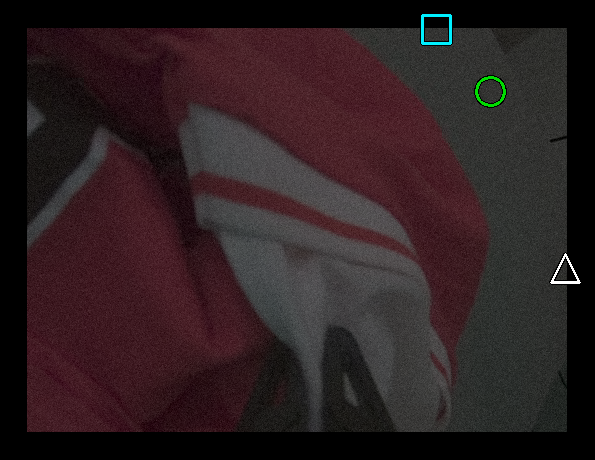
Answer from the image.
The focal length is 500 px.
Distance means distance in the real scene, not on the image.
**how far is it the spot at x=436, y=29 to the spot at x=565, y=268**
around 242 millimeters

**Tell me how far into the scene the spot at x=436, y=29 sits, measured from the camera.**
around 462 millimeters

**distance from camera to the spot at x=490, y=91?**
around 500 millimeters

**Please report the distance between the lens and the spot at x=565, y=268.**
around 439 millimeters

